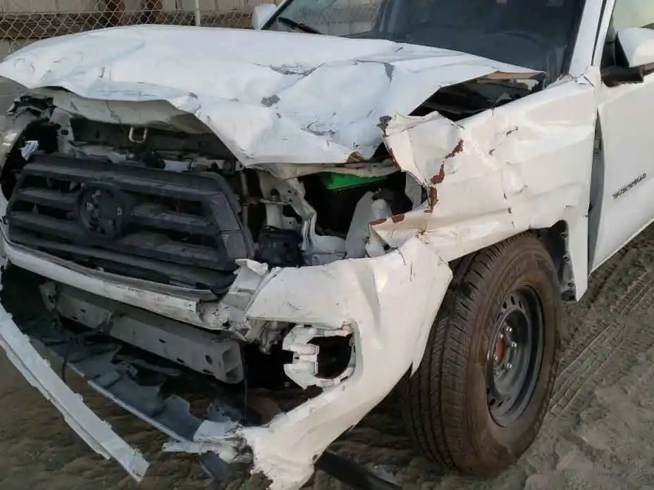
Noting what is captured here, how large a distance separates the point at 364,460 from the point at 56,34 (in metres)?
4.17

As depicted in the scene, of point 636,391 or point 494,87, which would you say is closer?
point 494,87

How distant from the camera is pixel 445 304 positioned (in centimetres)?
234

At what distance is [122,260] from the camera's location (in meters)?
2.40

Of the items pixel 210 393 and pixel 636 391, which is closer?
pixel 210 393

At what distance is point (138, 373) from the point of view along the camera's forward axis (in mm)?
2586

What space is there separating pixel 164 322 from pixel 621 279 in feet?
10.4

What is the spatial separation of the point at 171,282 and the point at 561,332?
1.63m

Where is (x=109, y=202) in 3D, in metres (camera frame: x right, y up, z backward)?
(-0.74, 0.15, -2.46)

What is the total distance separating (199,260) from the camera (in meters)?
2.22

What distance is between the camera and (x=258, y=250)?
2.23m

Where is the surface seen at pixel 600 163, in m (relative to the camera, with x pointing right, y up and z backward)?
(1.17, 0.35, -2.96)

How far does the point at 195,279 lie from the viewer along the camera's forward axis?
7.26ft

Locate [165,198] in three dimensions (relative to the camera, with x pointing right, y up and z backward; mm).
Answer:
(-535, 154, -2374)

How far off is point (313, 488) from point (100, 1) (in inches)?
173

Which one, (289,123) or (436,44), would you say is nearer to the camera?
(289,123)

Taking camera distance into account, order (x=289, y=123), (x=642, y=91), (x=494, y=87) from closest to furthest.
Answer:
(x=289, y=123), (x=494, y=87), (x=642, y=91)

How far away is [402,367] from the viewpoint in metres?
2.08

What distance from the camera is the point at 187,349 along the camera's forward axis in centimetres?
234

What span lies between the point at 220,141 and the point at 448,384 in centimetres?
112

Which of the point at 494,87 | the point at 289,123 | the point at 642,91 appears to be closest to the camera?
the point at 289,123

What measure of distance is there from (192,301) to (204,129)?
56 centimetres

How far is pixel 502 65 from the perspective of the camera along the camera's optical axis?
8.56 feet
